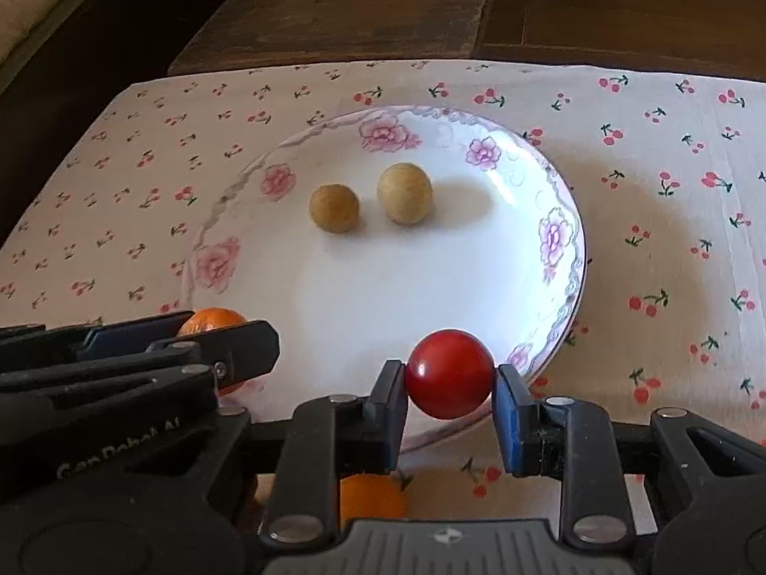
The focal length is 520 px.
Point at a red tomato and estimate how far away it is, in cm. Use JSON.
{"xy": [451, 369], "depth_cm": 13.5}
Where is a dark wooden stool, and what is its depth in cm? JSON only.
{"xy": [416, 11], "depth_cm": 39.3}
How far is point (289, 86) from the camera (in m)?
0.356
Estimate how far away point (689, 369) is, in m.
0.206
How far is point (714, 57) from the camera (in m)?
0.722
